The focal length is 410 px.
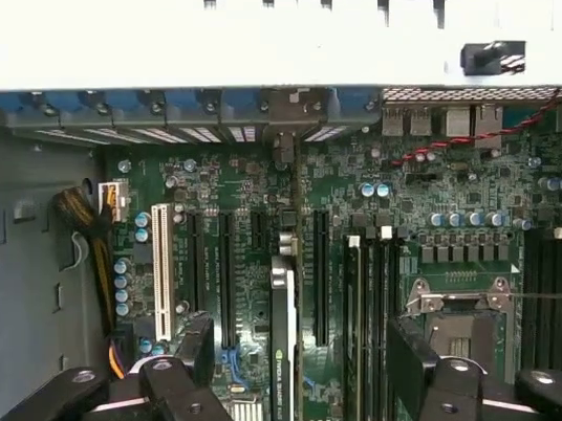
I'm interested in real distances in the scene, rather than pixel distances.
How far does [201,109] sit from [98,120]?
40mm

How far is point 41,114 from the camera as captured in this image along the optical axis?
0.152m

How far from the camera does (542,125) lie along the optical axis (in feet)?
0.888

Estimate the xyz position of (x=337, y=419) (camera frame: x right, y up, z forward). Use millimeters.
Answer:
(38, -143, 284)

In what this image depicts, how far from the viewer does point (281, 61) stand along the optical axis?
0.116m

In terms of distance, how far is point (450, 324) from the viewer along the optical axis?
0.921 feet

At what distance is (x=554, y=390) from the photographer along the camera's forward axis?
8.9cm

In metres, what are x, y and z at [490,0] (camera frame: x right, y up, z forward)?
(0.147, 0.148, 0.285)

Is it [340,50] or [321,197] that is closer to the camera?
[340,50]

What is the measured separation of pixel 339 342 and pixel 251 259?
0.082 meters

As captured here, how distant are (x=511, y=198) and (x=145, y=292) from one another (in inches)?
9.89

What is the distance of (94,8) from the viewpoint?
0.879ft

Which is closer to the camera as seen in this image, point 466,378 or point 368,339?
point 466,378

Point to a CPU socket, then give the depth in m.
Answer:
(460, 311), 0.280 m

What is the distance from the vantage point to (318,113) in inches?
6.21

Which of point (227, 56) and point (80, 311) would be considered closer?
point (227, 56)

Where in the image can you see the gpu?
(282, 346)

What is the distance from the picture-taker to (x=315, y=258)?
27.1cm

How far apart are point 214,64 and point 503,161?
232 millimetres
